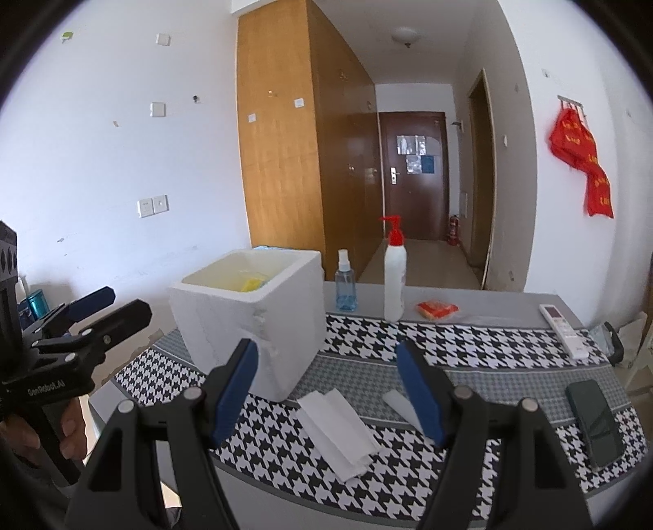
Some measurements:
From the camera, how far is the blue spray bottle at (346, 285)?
51.0 centimeters
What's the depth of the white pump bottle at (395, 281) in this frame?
43.8 centimeters
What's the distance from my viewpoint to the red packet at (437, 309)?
45.4 centimeters
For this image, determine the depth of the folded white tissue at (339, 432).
24.0 centimeters
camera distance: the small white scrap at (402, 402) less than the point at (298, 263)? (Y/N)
Y
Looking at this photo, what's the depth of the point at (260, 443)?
24.5 centimeters
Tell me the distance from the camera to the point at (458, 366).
33.3 centimeters
